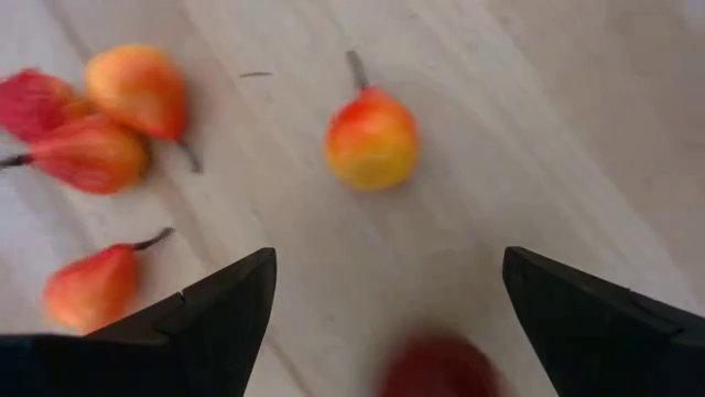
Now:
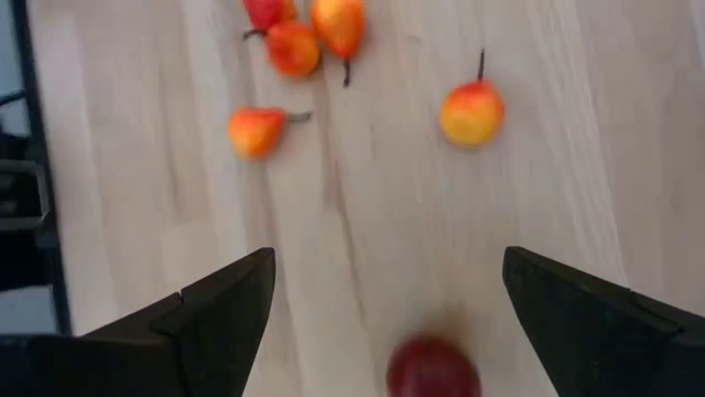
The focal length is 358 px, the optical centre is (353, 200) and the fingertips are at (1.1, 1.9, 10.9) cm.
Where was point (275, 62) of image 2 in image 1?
[79, 187]
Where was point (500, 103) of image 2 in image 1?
[406, 112]
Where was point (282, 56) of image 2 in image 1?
[84, 175]
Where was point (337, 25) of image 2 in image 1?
[134, 103]
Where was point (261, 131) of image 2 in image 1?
[103, 285]
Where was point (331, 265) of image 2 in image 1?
out of view
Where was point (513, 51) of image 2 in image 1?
[393, 35]
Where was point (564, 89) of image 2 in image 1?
[481, 57]
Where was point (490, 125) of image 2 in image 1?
[405, 147]
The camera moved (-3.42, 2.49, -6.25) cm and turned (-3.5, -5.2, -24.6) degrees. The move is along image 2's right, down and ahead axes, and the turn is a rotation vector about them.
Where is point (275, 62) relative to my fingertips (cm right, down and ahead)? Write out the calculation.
Match in image 1: (79, 187)
Lens distortion: small
Without the rotation = (79, 187) rotated by (3.5, 5.2, 24.6) degrees = (156, 66)
Parallax in x = 156 - 275 = -119 px
Pixels from centre = 156 - 353 = -197 px
Depth = (focal length · move right - pixels from centre · move ahead) / parallax = (358 · (-3.42) - (-197) · (-6.25)) / (-119) = (-1224.36 - 1231.25) / (-119) = -2455.61 / (-119) = 20.6 cm
Right of the camera = (x - centre x) · depth / focal length = (275 - 353) · 20.6 / 358 = -4.5 cm
Down from the camera = (y - centre y) · depth / focal length = (62 - 200) · 20.6 / 358 = -7.9 cm
From the fingertips = (right, down, depth) - fingertips = (-4.5, -7.9, 20.6) - (1.1, 1.9, 10.9) = (-5.6, -9.8, 9.7) cm
Between the fingers? no
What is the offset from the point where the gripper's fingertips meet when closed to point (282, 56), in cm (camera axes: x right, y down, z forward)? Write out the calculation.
Match in image 1: (84, 175)
Lens distortion: small
Without the rotation = (84, 175) rotated by (3.5, 5.2, 24.6) degrees = (164, 57)
Parallax in x = 164 - 282 = -118 px
Pixels from centre = 164 - 353 = -189 px
Depth = (focal length · move right - pixels from centre · move ahead) / parallax = (358 · (-3.42) - (-189) · (-6.25)) / (-118) = (-1224.36 - 1181.25) / (-118) = -2405.61 / (-118) = 20.4 cm
Right of the camera = (x - centre x) · depth / focal length = (282 - 353) · 20.4 / 358 = -4.0 cm
Down from the camera = (y - centre y) · depth / focal length = (56 - 200) · 20.4 / 358 = -8.2 cm
From the fingertips = (right, down, depth) - fingertips = (-4.0, -8.2, 20.4) - (1.1, 1.9, 10.9) = (-5.1, -10.1, 9.5) cm
Between the fingers? no
